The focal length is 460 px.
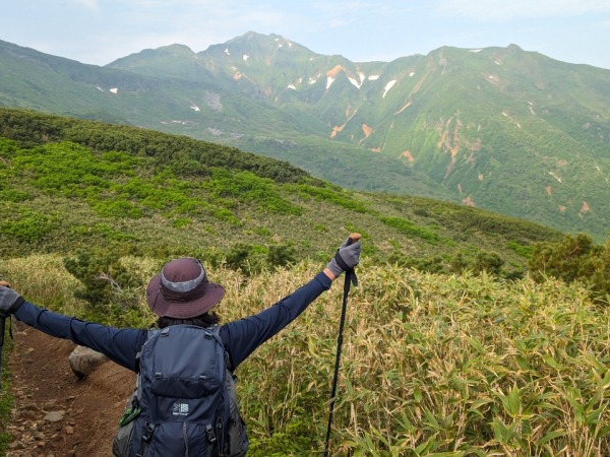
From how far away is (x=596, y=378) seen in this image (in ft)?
10.1

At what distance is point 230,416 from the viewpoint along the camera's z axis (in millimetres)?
2617

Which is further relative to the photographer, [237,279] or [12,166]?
[12,166]

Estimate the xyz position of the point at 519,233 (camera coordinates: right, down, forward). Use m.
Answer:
(28.21, 0.60, 62.71)

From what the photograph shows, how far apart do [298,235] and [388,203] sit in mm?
29569

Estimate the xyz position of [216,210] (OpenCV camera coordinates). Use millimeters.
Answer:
(-7568, -1510, 38092)

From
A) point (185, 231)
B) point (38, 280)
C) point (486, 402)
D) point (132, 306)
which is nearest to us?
point (486, 402)

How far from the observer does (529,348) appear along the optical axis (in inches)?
143

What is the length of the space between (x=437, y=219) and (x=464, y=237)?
28.8ft

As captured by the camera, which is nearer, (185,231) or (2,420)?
(2,420)

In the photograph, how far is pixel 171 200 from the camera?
125 ft

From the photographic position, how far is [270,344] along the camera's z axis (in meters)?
5.06

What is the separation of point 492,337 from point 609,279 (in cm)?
810

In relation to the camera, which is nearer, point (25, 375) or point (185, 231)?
point (25, 375)

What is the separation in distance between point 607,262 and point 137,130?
5615 cm

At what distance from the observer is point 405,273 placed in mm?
6992

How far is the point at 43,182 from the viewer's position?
35136mm

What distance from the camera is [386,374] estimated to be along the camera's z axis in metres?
3.48

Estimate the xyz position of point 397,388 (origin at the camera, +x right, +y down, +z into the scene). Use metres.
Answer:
(0.70, 1.24, 3.58)

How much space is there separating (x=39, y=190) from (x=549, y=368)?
38171 mm

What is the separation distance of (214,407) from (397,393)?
1.80m

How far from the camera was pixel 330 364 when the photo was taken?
13.5ft

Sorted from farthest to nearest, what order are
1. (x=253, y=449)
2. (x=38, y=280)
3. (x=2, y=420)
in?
(x=38, y=280), (x=2, y=420), (x=253, y=449)
